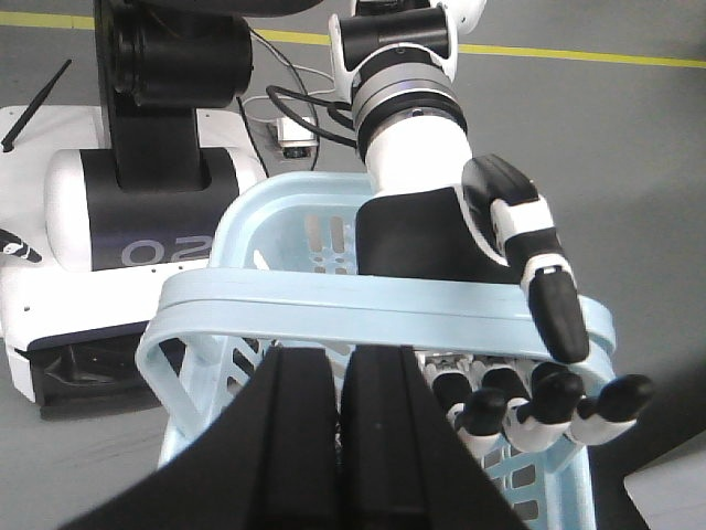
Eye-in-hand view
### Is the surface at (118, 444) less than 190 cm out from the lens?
yep

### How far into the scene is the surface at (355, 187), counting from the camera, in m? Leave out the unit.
0.360

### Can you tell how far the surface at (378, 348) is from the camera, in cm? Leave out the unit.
11.8

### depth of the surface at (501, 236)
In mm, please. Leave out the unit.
183

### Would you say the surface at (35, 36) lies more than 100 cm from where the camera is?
yep

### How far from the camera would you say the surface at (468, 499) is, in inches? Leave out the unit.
2.7

